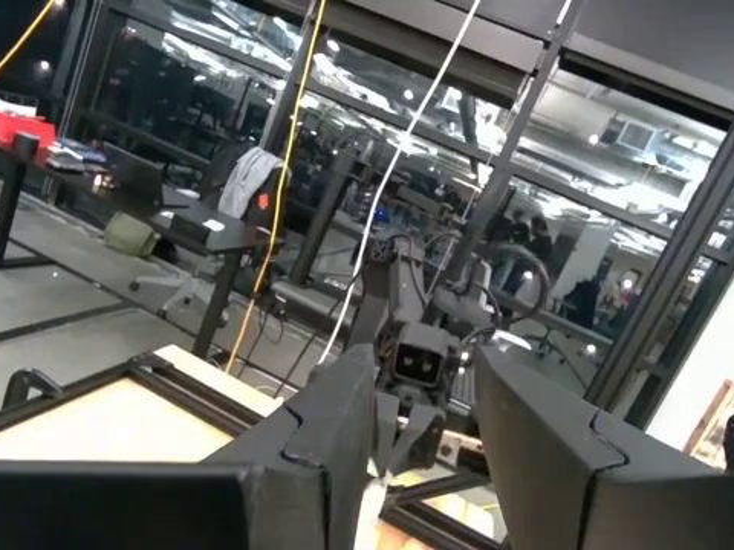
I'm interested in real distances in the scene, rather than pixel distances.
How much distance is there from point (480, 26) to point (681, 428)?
3.01 m

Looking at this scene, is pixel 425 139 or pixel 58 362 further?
pixel 425 139

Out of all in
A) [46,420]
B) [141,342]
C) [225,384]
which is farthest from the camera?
[141,342]

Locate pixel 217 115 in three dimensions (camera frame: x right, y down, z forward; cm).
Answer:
(-111.0, -119.0, 371.6)

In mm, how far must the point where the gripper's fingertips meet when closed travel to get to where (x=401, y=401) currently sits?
356

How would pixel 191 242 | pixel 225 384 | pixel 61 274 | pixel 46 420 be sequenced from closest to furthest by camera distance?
pixel 46 420 → pixel 225 384 → pixel 191 242 → pixel 61 274

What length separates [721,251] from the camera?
126.34 inches

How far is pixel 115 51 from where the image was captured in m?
3.79

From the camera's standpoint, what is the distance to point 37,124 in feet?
8.11

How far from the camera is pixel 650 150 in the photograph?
332.9 cm

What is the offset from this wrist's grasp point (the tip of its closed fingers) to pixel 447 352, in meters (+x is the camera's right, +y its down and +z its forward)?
(0.062, 0.051, 0.345)

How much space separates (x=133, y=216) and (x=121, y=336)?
0.82 m

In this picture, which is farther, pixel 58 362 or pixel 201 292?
pixel 201 292

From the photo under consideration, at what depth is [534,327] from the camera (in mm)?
3595

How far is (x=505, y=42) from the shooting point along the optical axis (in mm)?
3262

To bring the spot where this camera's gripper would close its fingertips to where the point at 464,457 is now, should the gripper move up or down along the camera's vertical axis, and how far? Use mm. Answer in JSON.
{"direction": "down", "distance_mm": 145}

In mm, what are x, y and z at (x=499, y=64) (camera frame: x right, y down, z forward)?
(895, -1419, 3323)

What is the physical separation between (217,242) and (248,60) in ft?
6.43

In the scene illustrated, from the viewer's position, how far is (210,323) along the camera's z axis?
2611 mm

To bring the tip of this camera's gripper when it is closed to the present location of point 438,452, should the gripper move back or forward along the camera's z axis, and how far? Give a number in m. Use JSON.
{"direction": "forward", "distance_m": 0.322}

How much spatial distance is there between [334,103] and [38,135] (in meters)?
1.83

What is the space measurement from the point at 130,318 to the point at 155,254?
0.91 meters

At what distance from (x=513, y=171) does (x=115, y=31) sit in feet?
10.35

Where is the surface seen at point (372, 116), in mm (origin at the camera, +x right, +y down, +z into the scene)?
(40, -1116, 3502)

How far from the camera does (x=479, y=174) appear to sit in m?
3.48

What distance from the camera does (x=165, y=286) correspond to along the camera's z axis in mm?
3425

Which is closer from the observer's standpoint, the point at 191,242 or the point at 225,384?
the point at 225,384
